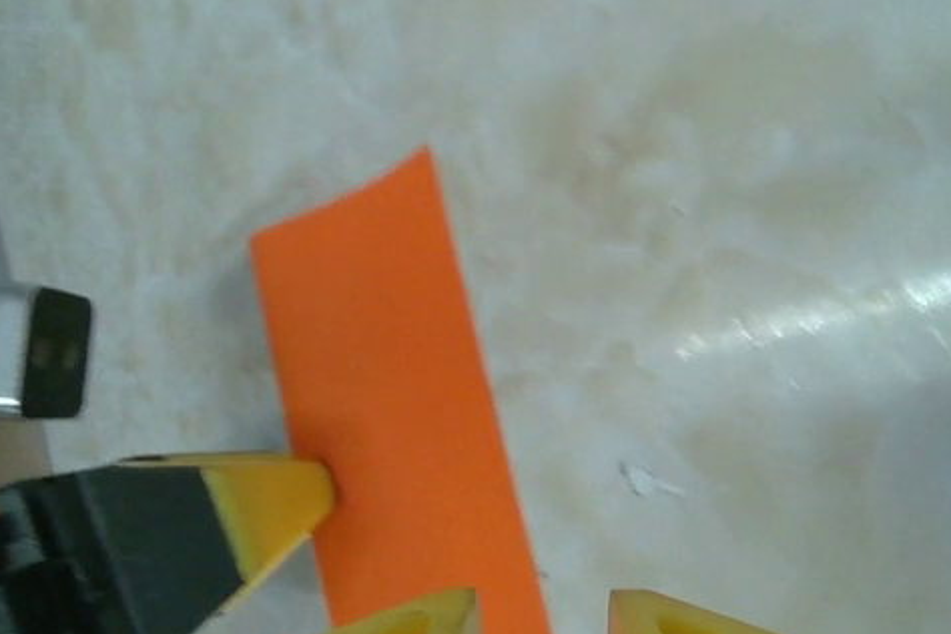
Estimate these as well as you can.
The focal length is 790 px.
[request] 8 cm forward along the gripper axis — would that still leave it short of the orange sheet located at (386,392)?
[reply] Yes.
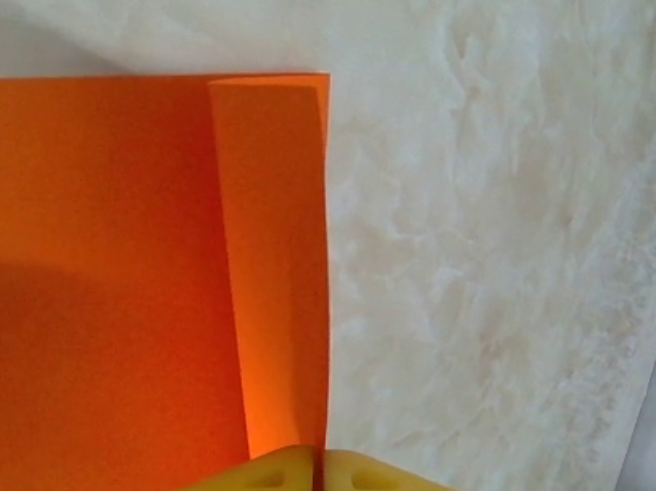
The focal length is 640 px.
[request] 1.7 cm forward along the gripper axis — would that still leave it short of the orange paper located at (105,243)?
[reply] Yes.
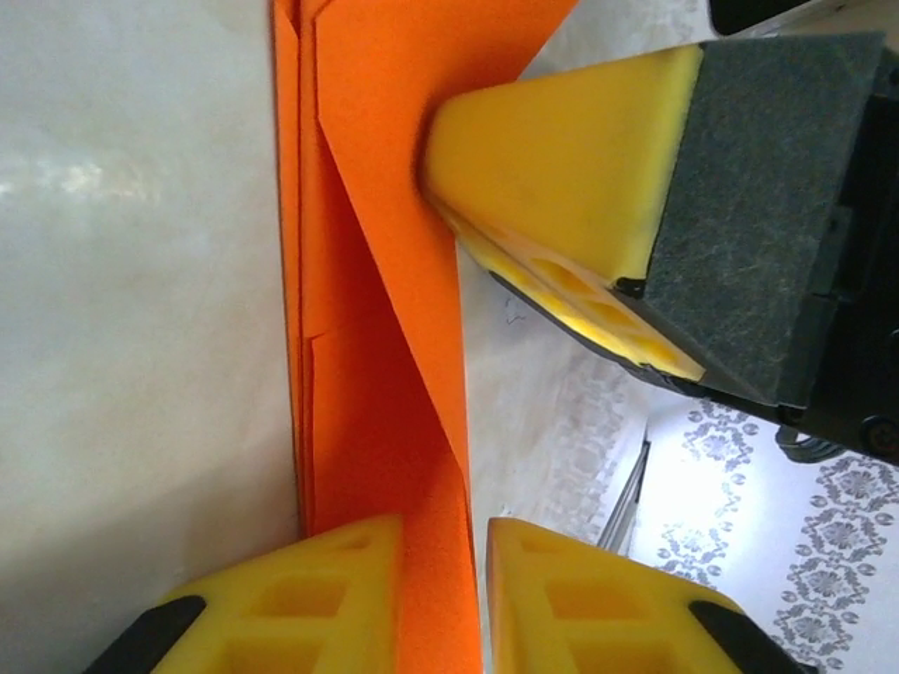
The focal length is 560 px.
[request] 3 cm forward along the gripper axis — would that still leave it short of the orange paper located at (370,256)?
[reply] No.
